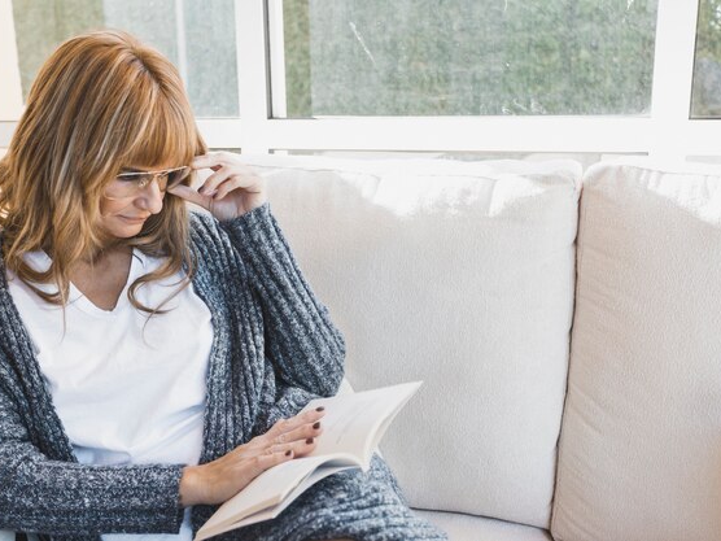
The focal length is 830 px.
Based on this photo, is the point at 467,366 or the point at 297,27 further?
the point at 297,27

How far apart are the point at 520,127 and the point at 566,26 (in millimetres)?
247

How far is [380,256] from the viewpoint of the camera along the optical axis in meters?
1.43

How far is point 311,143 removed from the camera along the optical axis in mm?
2133

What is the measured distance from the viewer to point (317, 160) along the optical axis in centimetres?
161

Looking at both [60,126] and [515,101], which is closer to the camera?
[60,126]

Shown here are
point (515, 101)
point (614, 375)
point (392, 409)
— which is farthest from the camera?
point (515, 101)

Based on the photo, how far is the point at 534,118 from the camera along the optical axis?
6.36 ft

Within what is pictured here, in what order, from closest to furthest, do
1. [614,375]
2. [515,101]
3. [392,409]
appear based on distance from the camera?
[392,409], [614,375], [515,101]

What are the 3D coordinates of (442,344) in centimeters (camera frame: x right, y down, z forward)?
(14, 12, 140)

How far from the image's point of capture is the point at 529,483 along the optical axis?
4.63 feet

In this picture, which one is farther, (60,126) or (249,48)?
(249,48)

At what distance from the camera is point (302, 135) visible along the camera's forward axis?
214 cm

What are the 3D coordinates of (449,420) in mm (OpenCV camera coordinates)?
(151, 255, 1411)

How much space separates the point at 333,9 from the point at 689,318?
1221mm

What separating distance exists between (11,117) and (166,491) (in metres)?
1.78

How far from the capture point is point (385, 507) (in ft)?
3.57

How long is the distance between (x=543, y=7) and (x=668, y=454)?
1.08 metres

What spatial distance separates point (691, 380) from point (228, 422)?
0.71m

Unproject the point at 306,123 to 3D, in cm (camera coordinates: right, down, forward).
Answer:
(-14, -38, 212)

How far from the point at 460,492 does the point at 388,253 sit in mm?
428

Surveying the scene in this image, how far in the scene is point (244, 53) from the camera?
2.15 meters

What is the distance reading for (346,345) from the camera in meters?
1.46
